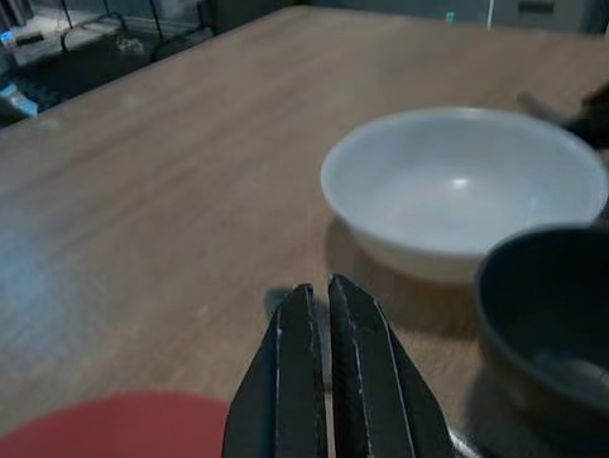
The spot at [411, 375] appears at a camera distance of 8.0 cm.
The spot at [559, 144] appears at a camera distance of 30.5 cm.
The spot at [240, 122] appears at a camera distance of 48.2 cm.
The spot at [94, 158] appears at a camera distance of 45.3 cm.
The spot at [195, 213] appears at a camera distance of 36.8 cm.
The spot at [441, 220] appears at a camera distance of 31.1 cm.
